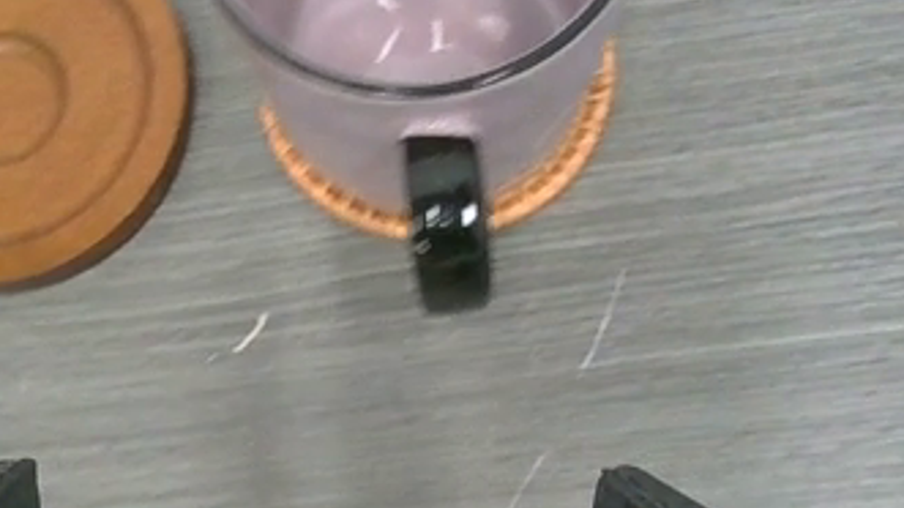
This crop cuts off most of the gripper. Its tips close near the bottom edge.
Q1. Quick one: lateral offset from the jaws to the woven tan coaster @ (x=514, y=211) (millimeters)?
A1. right: 51 millimeters

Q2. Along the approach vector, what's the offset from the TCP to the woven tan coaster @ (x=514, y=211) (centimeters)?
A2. approx. 12.7 centimeters

